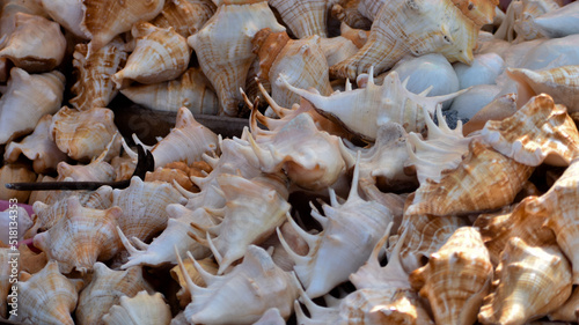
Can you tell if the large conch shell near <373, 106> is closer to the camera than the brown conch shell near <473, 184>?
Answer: No.
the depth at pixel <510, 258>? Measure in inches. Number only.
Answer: 24.0
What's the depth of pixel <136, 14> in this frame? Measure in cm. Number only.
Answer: 105.3
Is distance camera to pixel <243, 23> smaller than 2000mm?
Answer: Yes.
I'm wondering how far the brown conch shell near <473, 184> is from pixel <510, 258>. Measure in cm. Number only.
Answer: 6.2
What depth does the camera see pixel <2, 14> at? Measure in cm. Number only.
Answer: 116.6
